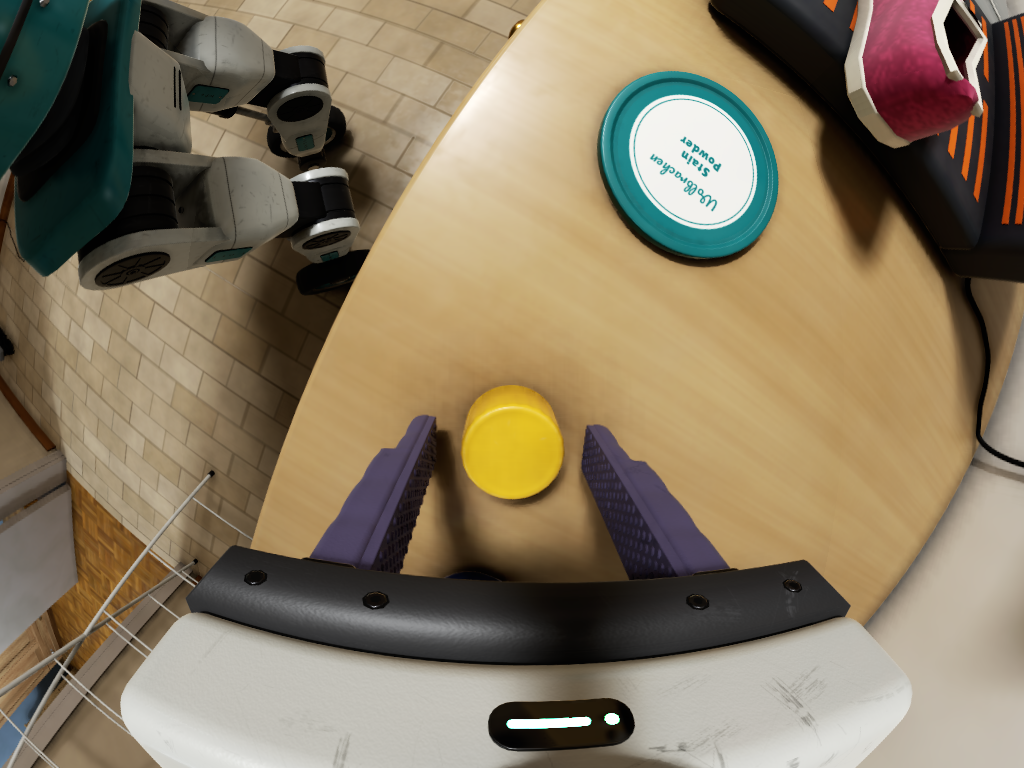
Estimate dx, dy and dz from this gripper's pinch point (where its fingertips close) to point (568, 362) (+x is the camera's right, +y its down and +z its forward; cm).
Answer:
(3.1, -4.1, 1.5)

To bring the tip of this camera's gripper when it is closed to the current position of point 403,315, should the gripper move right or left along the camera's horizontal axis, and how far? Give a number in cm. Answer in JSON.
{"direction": "left", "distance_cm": 5.6}

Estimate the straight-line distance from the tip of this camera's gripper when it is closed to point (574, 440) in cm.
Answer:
4.3

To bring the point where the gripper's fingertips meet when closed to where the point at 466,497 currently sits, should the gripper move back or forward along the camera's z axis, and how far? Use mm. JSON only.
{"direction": "forward", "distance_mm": 31}

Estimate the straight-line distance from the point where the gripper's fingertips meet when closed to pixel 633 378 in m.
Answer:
0.076

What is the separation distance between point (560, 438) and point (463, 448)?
4.5cm

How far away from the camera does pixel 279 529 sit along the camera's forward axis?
0.241 m

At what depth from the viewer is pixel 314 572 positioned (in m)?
0.068

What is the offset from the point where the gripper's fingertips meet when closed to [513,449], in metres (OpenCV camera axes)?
(0.001, 0.001, -0.013)

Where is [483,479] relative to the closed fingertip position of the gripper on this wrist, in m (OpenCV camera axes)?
(-0.013, 0.016, -0.010)

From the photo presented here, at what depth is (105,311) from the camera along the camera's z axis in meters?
1.022

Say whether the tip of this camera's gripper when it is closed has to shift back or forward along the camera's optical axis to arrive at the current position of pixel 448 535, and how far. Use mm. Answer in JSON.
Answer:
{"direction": "forward", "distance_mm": 37}

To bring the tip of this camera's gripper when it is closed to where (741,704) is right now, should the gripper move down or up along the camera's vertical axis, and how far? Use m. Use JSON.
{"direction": "down", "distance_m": 0.017}

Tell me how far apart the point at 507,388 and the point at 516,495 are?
0.180 ft

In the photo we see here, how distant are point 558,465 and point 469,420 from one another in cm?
4.7

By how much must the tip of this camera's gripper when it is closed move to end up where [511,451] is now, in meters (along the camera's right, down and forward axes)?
(0.001, 0.002, -0.013)

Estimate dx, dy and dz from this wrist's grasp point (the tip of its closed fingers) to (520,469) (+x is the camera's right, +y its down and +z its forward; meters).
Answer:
(0.005, 0.011, -0.011)

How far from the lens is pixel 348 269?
0.862m

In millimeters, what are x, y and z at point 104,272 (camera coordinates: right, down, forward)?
(-424, -116, 283)

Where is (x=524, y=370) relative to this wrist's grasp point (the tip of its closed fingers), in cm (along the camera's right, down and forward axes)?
(0.7, -3.6, 1.5)
